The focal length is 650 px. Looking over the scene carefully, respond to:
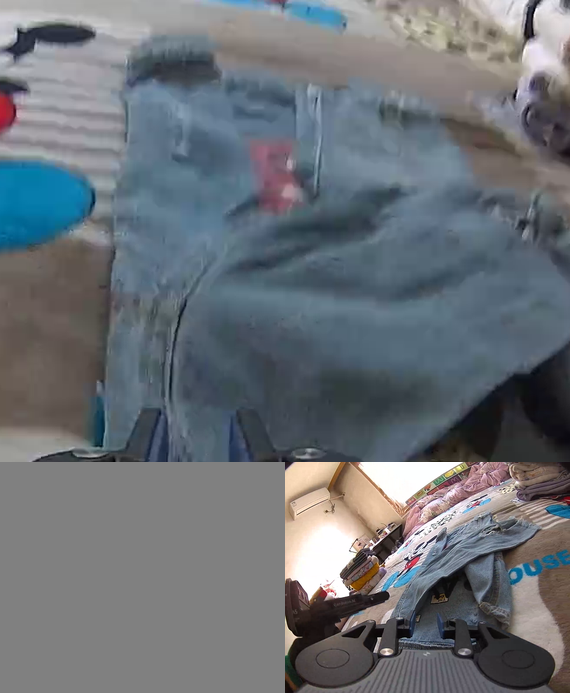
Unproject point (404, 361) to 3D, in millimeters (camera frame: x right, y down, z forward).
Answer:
(39, 42, 206)

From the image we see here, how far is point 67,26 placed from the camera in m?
0.484

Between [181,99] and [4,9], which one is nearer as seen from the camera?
[181,99]

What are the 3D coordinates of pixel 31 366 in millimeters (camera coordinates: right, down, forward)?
(-82, 44, 197)

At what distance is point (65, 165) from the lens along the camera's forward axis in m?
0.304

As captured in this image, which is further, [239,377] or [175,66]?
[175,66]

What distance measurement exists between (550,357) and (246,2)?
0.583m

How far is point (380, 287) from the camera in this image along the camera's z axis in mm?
241

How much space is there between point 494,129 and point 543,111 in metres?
0.052

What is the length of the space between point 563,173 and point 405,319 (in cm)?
34.8

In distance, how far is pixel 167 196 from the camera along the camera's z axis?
0.285 meters

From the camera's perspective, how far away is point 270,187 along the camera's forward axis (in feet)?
1.048

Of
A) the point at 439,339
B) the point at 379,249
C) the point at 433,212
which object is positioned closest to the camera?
the point at 439,339

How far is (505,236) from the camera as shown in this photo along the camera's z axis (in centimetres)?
29.9

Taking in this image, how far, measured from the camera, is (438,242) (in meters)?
0.273

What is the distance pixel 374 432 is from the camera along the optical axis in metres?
0.181

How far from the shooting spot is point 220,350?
20.0 cm

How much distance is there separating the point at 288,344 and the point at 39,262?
10.5cm

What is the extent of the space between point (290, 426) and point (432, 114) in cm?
33.5

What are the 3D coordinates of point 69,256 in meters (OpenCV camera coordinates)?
(-0.085, 0.010, 0.248)

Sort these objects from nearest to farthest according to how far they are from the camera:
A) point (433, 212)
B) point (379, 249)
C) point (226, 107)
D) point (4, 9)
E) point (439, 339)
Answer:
point (439, 339)
point (379, 249)
point (433, 212)
point (226, 107)
point (4, 9)

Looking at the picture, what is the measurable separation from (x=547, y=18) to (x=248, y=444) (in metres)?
0.600

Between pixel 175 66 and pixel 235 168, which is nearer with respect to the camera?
pixel 235 168
